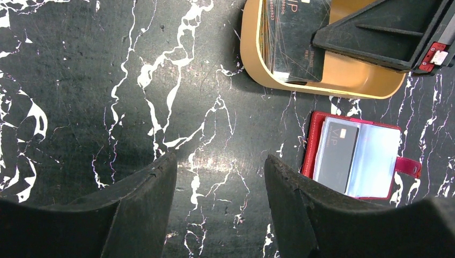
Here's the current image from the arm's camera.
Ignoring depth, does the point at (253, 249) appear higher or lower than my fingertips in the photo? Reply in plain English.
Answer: The point at (253, 249) is lower in the photo.
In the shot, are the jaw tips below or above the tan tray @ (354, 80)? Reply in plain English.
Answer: The jaw tips appear below the tan tray @ (354, 80) in the shot.
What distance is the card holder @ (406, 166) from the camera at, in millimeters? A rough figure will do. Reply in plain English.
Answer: From the viewpoint of this photo, the card holder @ (406, 166) is 312 mm away.
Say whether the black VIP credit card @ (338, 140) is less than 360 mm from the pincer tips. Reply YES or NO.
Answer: YES
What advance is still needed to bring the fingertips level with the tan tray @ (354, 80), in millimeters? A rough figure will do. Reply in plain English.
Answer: The remaining forward travel before the fingers are even with the tan tray is 145 mm.
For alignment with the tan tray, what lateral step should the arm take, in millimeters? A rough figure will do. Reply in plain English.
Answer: The lateral move that lines the hand up with the tan tray is 162 mm right.
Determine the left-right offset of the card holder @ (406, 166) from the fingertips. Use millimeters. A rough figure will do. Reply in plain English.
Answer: Laterally, the card holder @ (406, 166) lies away from the gripper tips by 253 mm right.
